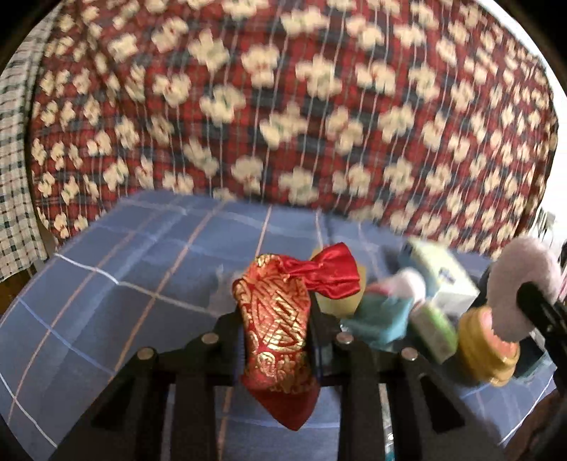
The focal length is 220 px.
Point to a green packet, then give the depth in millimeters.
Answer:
(434, 335), 162 millimeters

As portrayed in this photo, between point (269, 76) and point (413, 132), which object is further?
point (413, 132)

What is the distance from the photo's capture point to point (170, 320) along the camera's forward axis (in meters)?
0.17

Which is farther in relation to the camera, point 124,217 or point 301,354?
point 124,217

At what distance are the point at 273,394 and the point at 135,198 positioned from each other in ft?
1.39

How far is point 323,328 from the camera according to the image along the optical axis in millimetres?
86

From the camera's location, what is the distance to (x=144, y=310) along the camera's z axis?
0.17 metres

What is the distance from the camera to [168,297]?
0.19 meters

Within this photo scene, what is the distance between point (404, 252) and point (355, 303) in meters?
0.19

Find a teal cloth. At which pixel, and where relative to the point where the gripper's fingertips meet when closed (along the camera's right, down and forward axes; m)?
[381,321], offset (0.085, 0.029, 0.024)

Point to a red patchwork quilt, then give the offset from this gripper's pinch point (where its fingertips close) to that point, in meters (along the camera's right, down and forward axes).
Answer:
(283, 106), offset (0.011, -0.256, 0.173)

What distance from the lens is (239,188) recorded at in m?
0.41

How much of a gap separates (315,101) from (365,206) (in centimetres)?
22.9

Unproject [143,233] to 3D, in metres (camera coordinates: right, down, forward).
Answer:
(-0.190, -0.014, 0.266)

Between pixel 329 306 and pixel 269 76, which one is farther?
pixel 269 76

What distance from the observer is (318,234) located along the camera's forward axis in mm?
360

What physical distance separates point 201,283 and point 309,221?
237mm

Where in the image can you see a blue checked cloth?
(124, 269)

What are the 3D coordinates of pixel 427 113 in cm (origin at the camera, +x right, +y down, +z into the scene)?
(28.6, -24.6, 28.3)

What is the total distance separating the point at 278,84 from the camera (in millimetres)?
281

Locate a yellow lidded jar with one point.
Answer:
[487, 349]

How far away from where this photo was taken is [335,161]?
35.8cm
